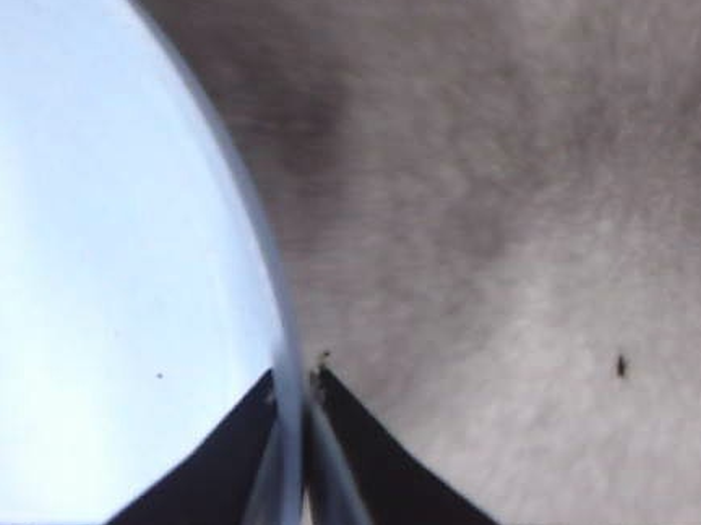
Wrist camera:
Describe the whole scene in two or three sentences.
A large, pale-blue round dish fills the left side of the view, with its curved rim running down towards the bottom. The rest of the background is a blurry, mottled grey-brown surface with a small dark speck on the right. Dark gripper fingers reach in from the bottom edge and meet at the dish's rim.
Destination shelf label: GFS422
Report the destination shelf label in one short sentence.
The destination shelf label is GFS422.
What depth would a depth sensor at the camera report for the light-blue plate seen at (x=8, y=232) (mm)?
174
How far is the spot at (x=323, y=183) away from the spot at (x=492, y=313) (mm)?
55
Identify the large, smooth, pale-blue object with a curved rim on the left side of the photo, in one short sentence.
It looks like a plate or a similar round dish.
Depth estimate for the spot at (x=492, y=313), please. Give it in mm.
185
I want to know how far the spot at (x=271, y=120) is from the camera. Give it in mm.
195
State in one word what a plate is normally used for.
Serving
